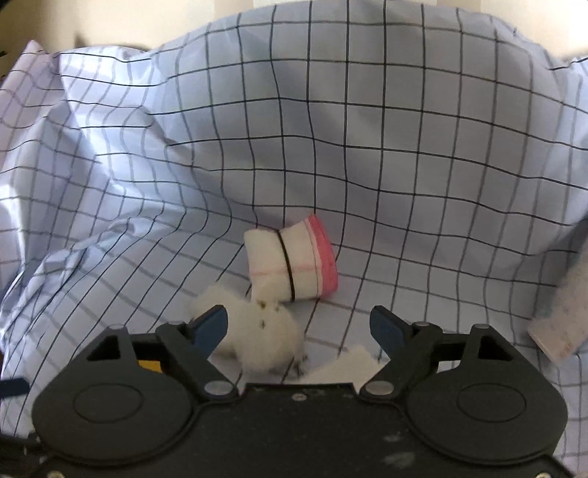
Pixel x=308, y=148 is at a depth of 0.232 metres.
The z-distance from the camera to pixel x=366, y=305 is 0.257 metres.
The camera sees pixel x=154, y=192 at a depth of 0.284 metres.
